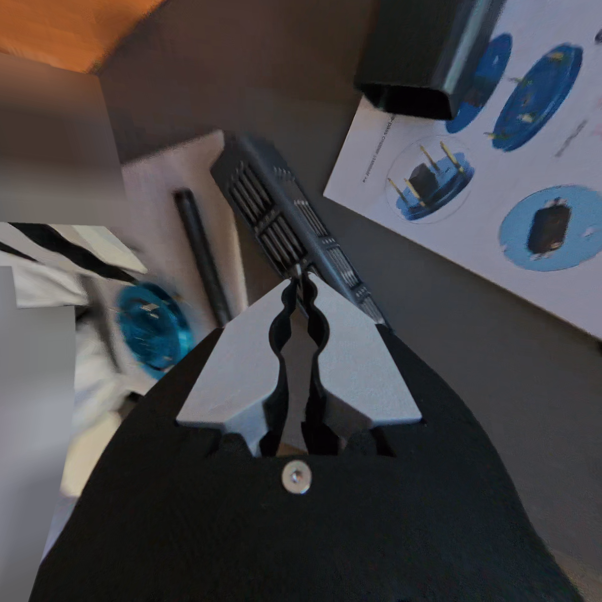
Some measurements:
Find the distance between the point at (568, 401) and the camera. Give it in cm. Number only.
14.5
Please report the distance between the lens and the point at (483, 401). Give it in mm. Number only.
167
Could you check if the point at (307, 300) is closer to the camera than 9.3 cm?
no
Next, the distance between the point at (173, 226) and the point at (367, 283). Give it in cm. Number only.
20.2
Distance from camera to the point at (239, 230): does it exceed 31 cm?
no
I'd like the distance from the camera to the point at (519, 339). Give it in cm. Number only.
14.8
